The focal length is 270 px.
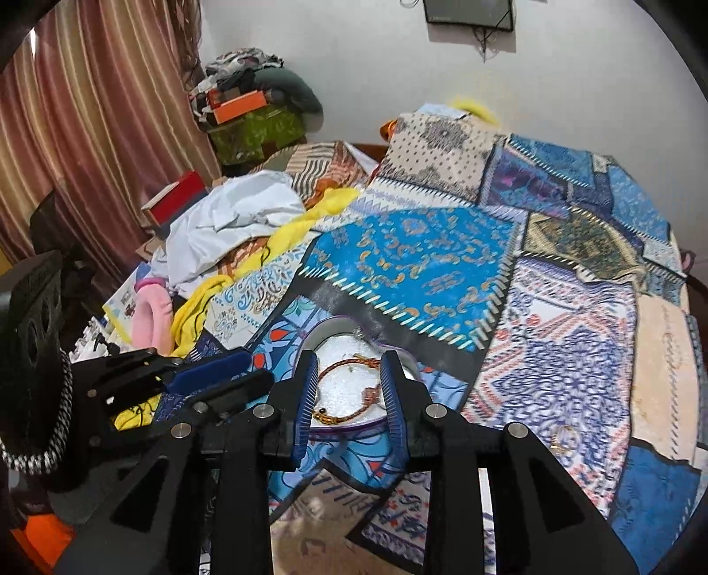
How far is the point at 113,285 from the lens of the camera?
3.835ft

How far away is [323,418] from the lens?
180 millimetres

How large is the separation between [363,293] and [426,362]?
0.303ft

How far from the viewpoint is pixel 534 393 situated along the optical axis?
15.3cm

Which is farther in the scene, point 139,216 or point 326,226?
point 139,216

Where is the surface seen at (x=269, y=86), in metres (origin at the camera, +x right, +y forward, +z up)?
(-0.440, 1.129, 1.083)

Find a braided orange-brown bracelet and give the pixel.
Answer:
(336, 367)

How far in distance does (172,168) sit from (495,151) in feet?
5.537

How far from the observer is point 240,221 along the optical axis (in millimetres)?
653

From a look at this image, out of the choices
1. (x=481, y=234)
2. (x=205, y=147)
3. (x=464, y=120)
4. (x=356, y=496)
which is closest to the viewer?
(x=356, y=496)

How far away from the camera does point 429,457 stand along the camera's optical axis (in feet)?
0.197

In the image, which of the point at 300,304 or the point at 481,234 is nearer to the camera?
the point at 300,304

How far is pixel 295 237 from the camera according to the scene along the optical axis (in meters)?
0.444

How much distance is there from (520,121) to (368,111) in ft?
2.729

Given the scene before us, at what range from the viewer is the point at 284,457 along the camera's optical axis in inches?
2.36

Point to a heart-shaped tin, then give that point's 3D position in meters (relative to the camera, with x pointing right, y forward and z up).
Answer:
(330, 332), at (-0.020, 0.231, -0.038)

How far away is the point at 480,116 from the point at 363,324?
4.406ft

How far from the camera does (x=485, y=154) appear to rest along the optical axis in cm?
48.1

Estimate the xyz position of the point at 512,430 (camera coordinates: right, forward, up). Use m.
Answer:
(0.047, 0.062, -0.041)
